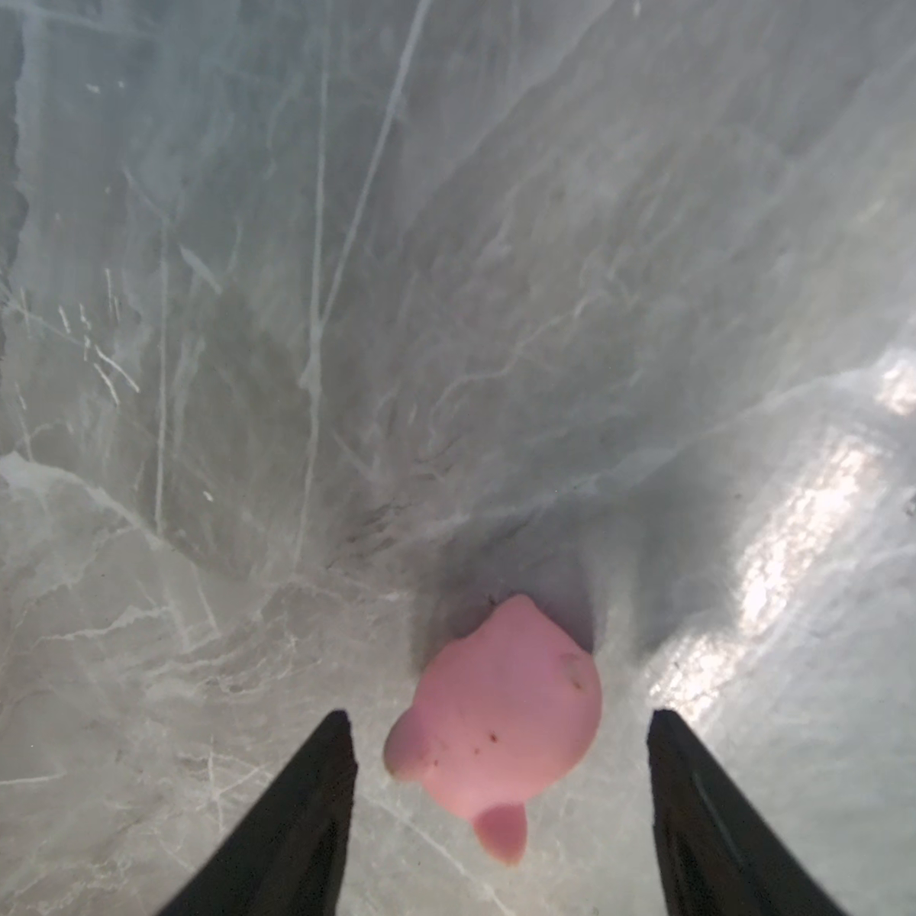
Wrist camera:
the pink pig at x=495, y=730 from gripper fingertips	5 mm.
